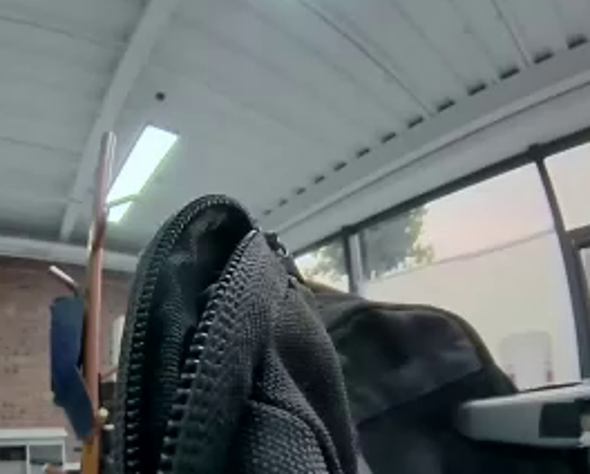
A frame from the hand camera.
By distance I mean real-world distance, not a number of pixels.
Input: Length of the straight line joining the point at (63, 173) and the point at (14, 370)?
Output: approx. 1.95 m
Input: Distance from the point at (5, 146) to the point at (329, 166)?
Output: approx. 2.56 m
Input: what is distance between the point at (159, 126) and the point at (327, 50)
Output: approx. 1.04 m
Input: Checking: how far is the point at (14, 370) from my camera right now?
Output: approx. 2.38 m
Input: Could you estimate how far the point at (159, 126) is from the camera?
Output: approx. 1.89 m
